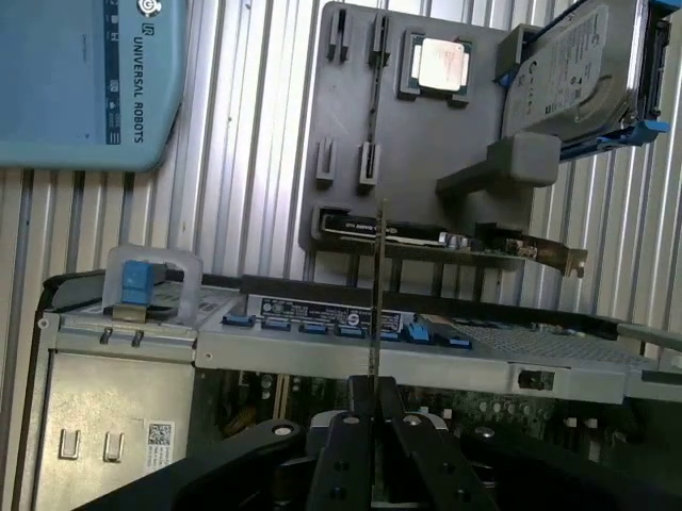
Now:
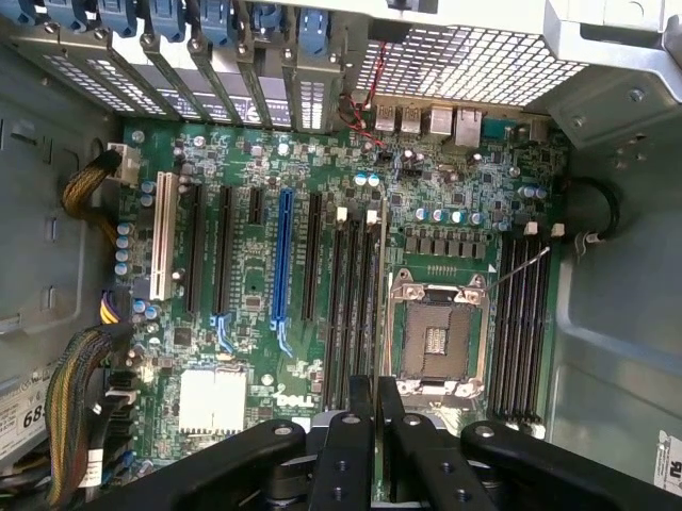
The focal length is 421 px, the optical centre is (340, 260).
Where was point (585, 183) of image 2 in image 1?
hidden
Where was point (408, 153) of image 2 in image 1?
hidden
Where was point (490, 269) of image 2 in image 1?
hidden
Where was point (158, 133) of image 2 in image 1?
hidden
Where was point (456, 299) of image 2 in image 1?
hidden
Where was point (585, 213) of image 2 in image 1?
[616, 412]
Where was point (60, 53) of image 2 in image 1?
hidden
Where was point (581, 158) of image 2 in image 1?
hidden
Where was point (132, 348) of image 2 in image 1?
out of view
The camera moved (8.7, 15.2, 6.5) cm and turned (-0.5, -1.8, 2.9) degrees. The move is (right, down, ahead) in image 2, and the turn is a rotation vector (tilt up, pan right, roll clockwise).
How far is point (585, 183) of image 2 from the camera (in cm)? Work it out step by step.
In image 1: hidden, so can't triangulate
Depth ≈ 28.5 cm
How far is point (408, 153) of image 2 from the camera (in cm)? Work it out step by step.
In image 1: hidden, so can't triangulate
Depth ≈ 29.2 cm
